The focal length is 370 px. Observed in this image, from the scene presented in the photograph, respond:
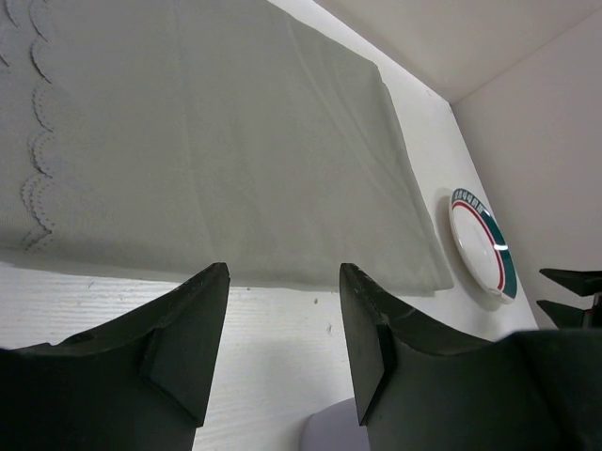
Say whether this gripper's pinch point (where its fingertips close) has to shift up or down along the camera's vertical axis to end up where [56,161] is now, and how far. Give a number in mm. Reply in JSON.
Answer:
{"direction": "up", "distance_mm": 56}

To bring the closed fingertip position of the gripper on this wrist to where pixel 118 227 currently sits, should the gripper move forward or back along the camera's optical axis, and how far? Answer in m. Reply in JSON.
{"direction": "forward", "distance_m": 0.070}

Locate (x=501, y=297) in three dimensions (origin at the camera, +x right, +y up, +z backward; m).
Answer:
(0.311, -0.104, -0.572)

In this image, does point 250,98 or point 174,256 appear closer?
point 174,256

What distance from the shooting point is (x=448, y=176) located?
67.2 centimetres

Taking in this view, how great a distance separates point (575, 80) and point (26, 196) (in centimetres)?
91.1

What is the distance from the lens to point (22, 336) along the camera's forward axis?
0.595 feet

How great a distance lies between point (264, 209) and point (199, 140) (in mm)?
77

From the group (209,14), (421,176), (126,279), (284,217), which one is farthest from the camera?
(421,176)

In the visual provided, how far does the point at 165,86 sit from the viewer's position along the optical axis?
0.961ft

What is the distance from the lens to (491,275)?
607 mm

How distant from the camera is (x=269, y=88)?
15.23 inches

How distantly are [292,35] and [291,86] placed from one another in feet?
0.301

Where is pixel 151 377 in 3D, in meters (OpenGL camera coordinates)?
(-0.030, -0.029, -0.073)

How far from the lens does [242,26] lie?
396mm

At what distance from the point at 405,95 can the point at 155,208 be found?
594 millimetres

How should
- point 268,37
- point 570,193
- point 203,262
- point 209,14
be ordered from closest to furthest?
1. point 203,262
2. point 209,14
3. point 268,37
4. point 570,193

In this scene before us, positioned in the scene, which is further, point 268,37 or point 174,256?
point 268,37

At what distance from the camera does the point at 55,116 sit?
0.723 feet

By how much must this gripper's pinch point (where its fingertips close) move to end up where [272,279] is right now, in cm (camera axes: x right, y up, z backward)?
(-1.9, -2.3, -14.4)

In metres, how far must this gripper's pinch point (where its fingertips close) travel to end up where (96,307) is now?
0.130

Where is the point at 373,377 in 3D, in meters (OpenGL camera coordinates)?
(0.017, -0.035, -0.088)

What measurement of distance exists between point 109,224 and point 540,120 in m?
0.852

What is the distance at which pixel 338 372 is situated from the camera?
0.310 m

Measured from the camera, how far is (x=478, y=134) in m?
0.863

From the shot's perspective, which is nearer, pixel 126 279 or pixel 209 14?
pixel 126 279

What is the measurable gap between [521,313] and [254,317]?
1.867ft
